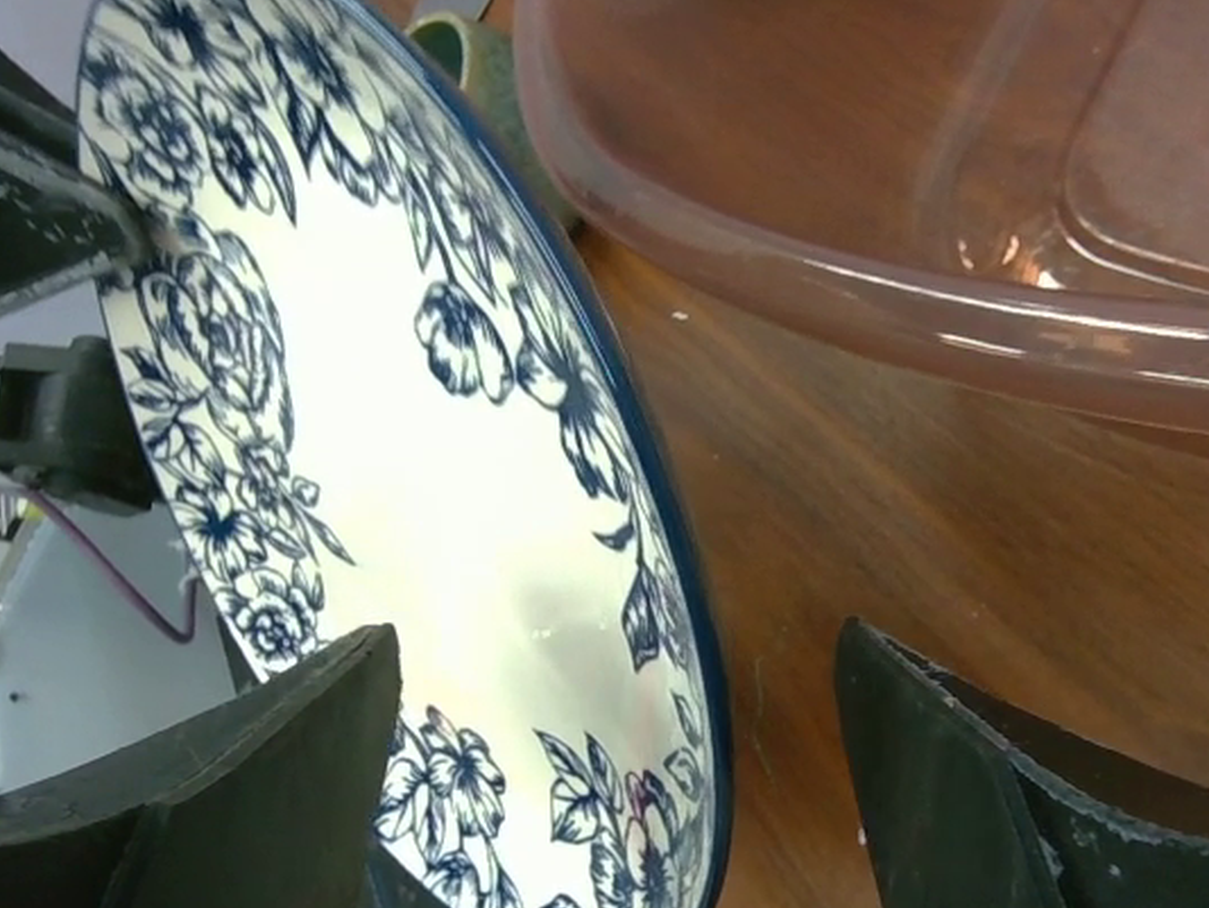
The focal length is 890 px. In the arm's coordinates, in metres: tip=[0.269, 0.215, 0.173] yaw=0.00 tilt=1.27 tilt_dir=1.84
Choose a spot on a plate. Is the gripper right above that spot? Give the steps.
Plate: pixel (390, 417)
Going straight down, the gripper lands at: (614, 641)
Error right in the picture ≈ -0.049 m
Error up in the picture ≈ 0.050 m
Picture right, in the arm's axes = (cos(yaw), sin(yaw)) = (cos(0.00), sin(0.00)) = (1.000, 0.000)
Picture up, in the arm's axes = (-sin(yaw), cos(yaw)) = (0.000, 1.000)
Move = error right * picture right + error up * picture up = -0.049 * (1.000, 0.000) + 0.050 * (0.000, 1.000) = (-0.049, 0.050) m
Goal = tip + move = (0.269, 0.215) + (-0.049, 0.050) = (0.220, 0.265) m
Distance to move = sqrt((-0.049)^2 + 0.050^2) = 0.070 m
Lined up (within 0.02 m)? 0.070 >= 0.02, so no
